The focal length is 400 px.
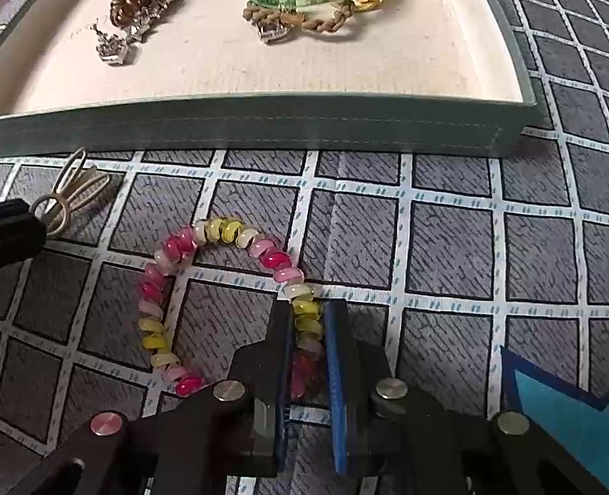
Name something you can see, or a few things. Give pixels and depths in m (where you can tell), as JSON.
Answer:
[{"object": "pink-yellow bead bracelet", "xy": [213, 289]}, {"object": "tray", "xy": [239, 134], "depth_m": 0.149}]

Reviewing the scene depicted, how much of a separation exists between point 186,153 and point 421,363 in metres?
0.13

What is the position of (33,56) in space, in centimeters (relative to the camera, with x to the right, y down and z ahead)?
(-18.7, -12.6, 20.3)

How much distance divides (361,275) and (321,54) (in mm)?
113

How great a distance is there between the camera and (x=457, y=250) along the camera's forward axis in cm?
14.1

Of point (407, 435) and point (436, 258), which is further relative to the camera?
point (436, 258)

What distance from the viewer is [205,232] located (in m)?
0.15

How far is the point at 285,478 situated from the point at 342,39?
0.20 metres

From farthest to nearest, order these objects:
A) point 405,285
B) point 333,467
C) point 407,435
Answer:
point 405,285 > point 333,467 > point 407,435

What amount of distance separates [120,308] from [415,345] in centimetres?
10.8

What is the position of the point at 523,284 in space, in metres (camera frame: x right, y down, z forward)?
(0.082, 0.015, 0.134)

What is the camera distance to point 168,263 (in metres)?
0.14

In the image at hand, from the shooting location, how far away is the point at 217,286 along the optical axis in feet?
0.47

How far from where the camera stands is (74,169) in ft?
0.53

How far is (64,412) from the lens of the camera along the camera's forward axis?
0.408ft

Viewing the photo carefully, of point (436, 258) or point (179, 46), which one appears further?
point (179, 46)

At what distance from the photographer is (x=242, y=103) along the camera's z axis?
0.13 metres

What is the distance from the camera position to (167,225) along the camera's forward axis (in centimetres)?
15.2
